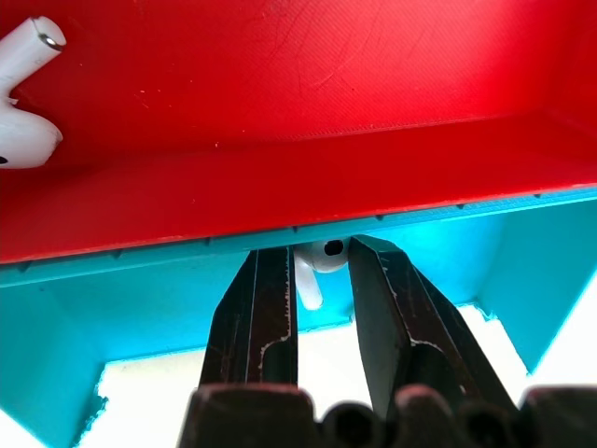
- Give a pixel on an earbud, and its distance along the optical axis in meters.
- 316,263, 0.10 meters
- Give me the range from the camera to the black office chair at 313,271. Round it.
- No black office chair in view, so I can't say.
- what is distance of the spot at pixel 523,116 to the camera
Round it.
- Approx. 0.10 meters
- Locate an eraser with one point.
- There isn't an eraser in this view.
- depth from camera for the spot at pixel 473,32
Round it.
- Approx. 0.09 meters
